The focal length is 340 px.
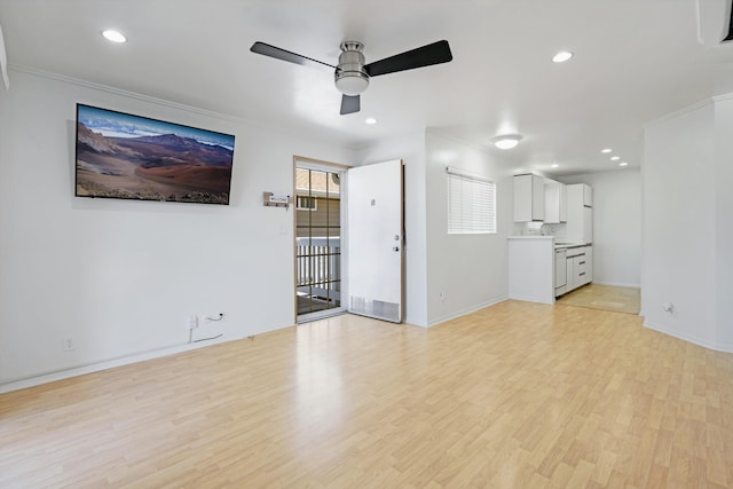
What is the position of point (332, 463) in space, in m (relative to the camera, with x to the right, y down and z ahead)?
(-0.18, 1.18, 1.84)

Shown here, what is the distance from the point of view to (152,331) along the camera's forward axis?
3.39m

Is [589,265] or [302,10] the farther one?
[589,265]

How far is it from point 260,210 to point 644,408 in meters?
4.06

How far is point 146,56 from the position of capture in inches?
101

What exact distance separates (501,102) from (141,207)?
147 inches

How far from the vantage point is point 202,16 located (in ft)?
6.84

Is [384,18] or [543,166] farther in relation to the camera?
[543,166]

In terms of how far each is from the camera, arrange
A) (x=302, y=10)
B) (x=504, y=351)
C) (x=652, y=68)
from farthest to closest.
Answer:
1. (x=504, y=351)
2. (x=652, y=68)
3. (x=302, y=10)

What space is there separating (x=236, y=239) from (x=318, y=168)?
167 cm

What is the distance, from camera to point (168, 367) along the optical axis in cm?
319

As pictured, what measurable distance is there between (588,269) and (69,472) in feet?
28.4

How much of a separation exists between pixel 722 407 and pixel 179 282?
4.67 metres

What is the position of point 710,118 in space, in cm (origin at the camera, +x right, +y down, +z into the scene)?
(363, -133, 359)

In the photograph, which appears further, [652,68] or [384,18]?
[652,68]

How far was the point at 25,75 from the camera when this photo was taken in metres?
2.76

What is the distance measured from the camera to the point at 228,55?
2549mm

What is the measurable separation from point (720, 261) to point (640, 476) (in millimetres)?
3091

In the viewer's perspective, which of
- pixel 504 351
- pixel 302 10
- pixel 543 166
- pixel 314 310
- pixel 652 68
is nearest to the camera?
pixel 302 10

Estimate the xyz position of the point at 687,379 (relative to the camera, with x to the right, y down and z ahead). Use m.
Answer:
(2.67, 1.12, 2.83)

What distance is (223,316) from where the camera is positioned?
12.8 feet

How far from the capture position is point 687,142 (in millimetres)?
3846

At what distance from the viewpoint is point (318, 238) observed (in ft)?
17.3
